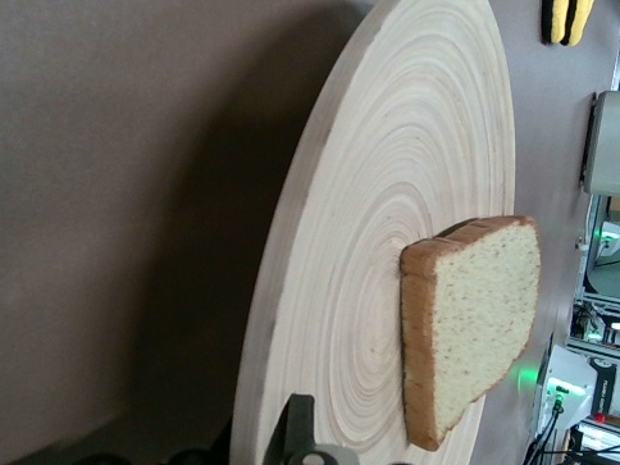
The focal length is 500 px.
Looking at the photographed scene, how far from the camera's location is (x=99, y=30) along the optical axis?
0.357ft

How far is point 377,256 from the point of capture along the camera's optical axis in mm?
227

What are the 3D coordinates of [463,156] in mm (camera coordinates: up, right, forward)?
(42, 86, 280)

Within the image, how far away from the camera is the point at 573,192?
1.131 metres

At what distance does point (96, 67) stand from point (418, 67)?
13.5 centimetres

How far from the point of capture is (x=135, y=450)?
0.449 feet

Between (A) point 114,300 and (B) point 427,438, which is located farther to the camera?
(B) point 427,438

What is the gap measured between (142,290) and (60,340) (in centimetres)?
2.4

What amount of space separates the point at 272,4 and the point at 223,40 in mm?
26

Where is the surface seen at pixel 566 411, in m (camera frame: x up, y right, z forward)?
(-0.422, 0.603, 1.161)

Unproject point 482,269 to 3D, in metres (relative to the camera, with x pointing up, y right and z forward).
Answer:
(-0.021, 0.097, 0.282)

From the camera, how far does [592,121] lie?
1.198 m

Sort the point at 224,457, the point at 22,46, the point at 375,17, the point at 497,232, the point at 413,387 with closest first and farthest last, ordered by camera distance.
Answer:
the point at 22,46 < the point at 224,457 < the point at 375,17 < the point at 413,387 < the point at 497,232

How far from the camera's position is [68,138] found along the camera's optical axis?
4.21 inches

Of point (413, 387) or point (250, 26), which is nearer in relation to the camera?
point (250, 26)

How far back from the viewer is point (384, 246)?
0.758 feet

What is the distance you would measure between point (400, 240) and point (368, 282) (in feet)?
0.109

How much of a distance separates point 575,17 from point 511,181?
0.347 m

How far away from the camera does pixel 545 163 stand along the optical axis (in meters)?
0.697

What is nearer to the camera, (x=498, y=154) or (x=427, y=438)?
(x=427, y=438)

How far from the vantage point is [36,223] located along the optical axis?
103mm

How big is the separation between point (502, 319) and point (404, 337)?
0.291 feet

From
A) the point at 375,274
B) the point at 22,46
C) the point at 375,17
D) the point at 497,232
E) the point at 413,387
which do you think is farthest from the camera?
the point at 497,232
